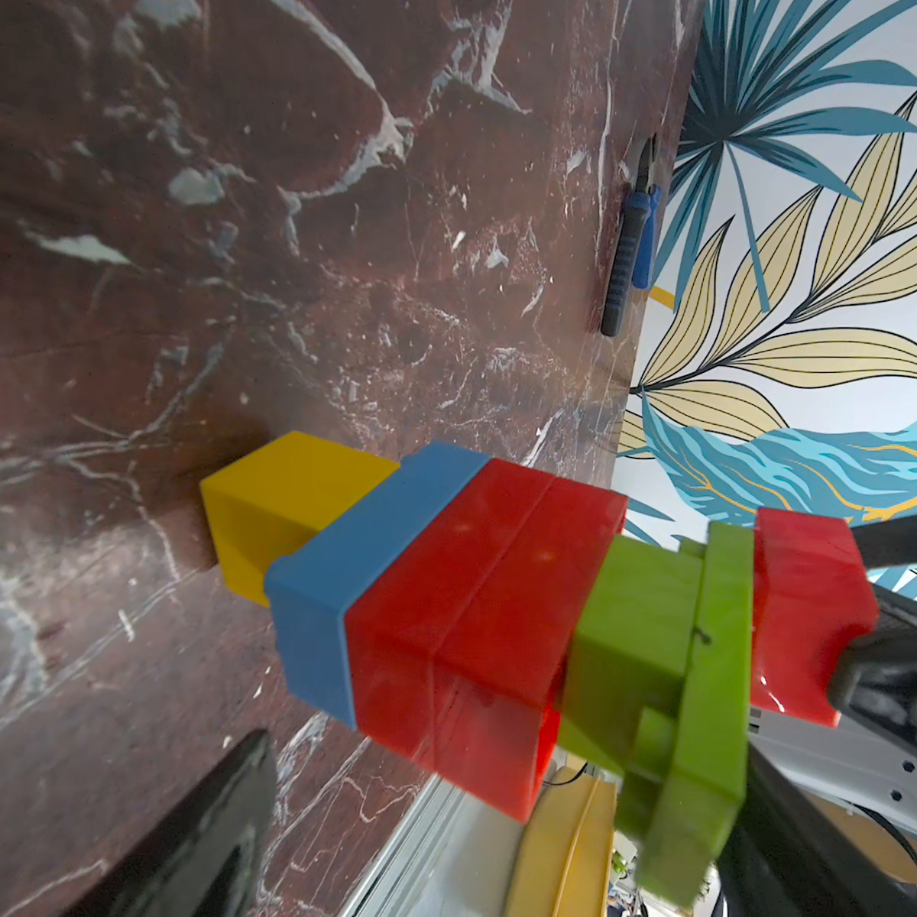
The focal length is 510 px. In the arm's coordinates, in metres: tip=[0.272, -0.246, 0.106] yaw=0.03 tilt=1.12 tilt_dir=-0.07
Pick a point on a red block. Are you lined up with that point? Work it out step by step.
Red block: at (812, 590)
Where the gripper would land, going straight down: (481, 743)
Gap right in the picture ≈ 0.047 m
Gap up in the picture ≈ 0.017 m
Picture right, in the arm's axes = (cos(yaw), sin(yaw)) = (cos(0.03), sin(0.03)) = (1.000, 0.030)
Picture up, in the arm's axes = (-sin(yaw), cos(yaw)) = (-0.030, 1.000)
Move = gap right × picture right + gap up × picture up = 0.047 × (1.000, 0.030) + 0.017 × (-0.030, 1.000) = (0.046, 0.018) m
Goal = tip + move = (0.272, -0.246) + (0.046, 0.018) = (0.318, -0.228) m
Distance to move = √(0.046² + 0.018²) = 0.049 m
Lined up (within 0.02 m)? 0.049 ≥ 0.02, so no
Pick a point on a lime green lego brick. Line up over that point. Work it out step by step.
Lime green lego brick: at (634, 632)
Where the gripper would land, going straight down: (481, 743)
Gap right in the picture ≈ 0.019 m
Gap up in the picture ≈ 0.020 m
Picture right, in the arm's axes = (cos(yaw), sin(yaw)) = (cos(0.03), sin(0.03)) = (1.000, 0.030)
Picture up, in the arm's axes = (-sin(yaw), cos(yaw)) = (-0.030, 1.000)
Move = gap right × picture right + gap up × picture up = 0.019 × (1.000, 0.030) + 0.020 × (-0.030, 1.000) = (0.018, 0.021) m
Goal = tip + move = (0.272, -0.246) + (0.018, 0.021) = (0.290, -0.225) m
Distance to move = √(0.018² + 0.021²) = 0.028 m
Lined up before the move (within 0.02 m)? 0.028 ≥ 0.02, so no
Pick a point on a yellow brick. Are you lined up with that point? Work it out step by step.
Yellow brick: at (298, 482)
Where the gripper would land, going straight down: (481, 743)
Gap right in the picture ≈ 0.027 m (measured parallel to the ground, though from here the point appears left of the landing spot)
Gap up in the picture ≈ 0.020 m
Picture right, in the arm's axes = (cos(yaw), sin(yaw)) = (cos(0.03), sin(0.03)) = (1.000, 0.030)
Picture up, in the arm's axes = (-sin(yaw), cos(yaw)) = (-0.030, 1.000)
Move = gap right × picture right + gap up × picture up = 0.027 × (1.000, 0.030) + 0.020 × (-0.030, 1.000) = (0.026, 0.021) m
Goal = tip + move = (0.272, -0.246) + (0.026, 0.021) = (0.298, -0.225) m
Distance to move = √(0.026² + 0.021²) = 0.033 m
Lined up (within 0.02 m)? 0.033 ≥ 0.02, so no
